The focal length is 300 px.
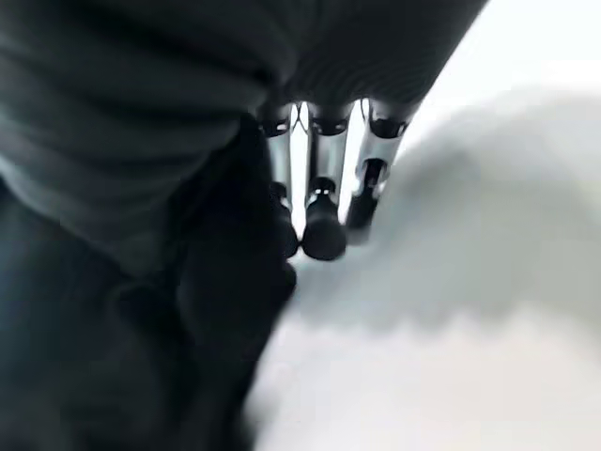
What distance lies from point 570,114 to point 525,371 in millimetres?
115

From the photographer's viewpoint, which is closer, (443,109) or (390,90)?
(390,90)

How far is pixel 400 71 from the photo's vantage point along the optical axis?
7.5cm

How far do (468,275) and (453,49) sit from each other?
0.305 feet

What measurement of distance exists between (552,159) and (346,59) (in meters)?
0.117

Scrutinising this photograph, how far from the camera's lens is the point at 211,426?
127mm

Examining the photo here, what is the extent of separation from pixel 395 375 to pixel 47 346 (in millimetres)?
127

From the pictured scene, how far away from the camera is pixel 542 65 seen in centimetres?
14.8

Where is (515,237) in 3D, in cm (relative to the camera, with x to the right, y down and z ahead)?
(9.6, -0.1, 12.5)

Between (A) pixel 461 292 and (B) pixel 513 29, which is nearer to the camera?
(A) pixel 461 292

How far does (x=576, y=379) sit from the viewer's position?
9.8 cm

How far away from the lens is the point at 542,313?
0.361 ft

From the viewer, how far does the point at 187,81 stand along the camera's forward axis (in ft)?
0.166

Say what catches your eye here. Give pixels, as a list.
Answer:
- black cloth [217, 283]
- pale sheet [451, 311]

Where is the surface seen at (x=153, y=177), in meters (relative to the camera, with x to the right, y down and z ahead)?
(-0.028, -0.013, 0.064)

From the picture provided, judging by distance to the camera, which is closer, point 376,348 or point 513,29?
point 376,348

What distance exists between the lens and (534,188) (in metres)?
0.128

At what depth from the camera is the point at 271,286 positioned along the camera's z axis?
0.113 m
